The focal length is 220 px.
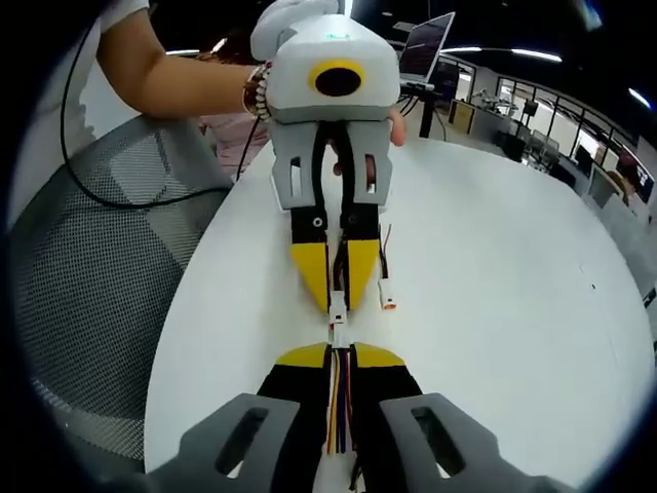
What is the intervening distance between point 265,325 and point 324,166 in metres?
0.270

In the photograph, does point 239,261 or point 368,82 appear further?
point 239,261

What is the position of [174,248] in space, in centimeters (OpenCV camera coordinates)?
(-19.8, -0.3, 21.1)

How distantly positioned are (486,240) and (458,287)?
98mm

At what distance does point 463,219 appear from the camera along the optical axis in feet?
0.831

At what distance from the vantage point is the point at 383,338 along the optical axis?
14.9 centimetres

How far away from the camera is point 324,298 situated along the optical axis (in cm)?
13.7

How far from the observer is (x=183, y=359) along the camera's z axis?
0.124m

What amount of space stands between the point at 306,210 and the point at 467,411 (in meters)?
0.183

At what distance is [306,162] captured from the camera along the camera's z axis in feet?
0.425

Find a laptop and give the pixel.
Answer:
(431, 46)

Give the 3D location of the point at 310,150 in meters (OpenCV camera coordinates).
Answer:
(-0.016, -0.064, 0.129)

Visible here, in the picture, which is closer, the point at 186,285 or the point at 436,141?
the point at 186,285

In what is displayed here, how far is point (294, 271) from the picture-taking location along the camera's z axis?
0.626ft

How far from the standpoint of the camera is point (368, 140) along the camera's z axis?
12.9 cm

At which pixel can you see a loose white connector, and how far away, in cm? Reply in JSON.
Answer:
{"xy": [388, 298], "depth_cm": 17.2}

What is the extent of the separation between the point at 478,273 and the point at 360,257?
0.477 feet

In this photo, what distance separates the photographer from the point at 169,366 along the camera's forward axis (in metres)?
0.118

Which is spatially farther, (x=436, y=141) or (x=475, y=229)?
(x=436, y=141)
